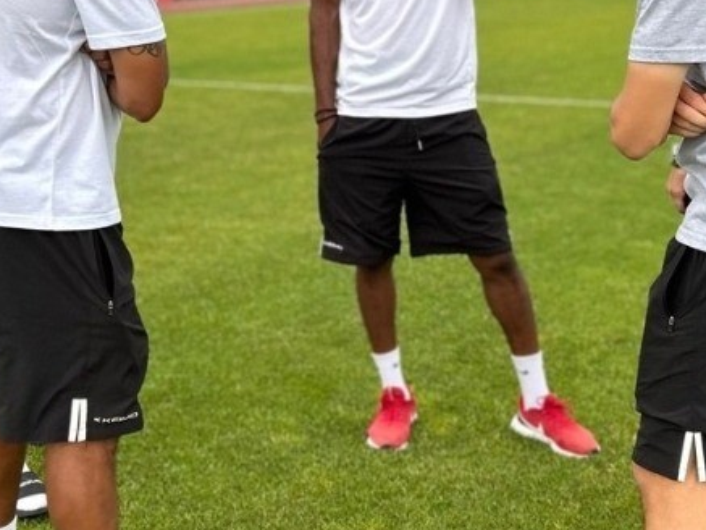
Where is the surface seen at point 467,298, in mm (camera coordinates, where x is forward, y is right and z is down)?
(5485, 528, 150)

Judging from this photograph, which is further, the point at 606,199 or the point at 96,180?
the point at 606,199

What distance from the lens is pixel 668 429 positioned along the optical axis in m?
2.15

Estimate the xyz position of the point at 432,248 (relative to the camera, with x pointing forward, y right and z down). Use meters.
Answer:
(4.00, 0.27, -0.06)

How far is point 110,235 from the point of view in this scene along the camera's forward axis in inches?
100

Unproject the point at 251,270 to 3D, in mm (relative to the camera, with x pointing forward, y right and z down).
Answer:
(5940, -509, 25)

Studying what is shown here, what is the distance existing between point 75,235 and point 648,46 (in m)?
1.22

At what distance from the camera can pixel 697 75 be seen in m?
2.05

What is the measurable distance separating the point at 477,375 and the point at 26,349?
93.6 inches

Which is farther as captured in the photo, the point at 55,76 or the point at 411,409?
the point at 411,409

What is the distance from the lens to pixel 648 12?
6.33ft

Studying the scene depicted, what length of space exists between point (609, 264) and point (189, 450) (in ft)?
9.04

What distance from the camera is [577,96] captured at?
37.2ft

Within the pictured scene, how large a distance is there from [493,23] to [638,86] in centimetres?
1806

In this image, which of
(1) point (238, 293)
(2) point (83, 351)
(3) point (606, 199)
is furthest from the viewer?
(3) point (606, 199)

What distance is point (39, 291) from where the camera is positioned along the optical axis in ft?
8.10

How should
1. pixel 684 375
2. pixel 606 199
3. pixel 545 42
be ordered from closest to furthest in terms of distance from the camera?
pixel 684 375
pixel 606 199
pixel 545 42

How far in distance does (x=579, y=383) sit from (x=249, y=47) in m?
12.9

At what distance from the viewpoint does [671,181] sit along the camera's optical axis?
252cm

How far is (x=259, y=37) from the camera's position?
18101 millimetres

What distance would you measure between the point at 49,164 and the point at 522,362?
2.03m

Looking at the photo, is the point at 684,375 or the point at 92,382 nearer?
the point at 684,375

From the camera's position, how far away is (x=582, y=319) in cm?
514
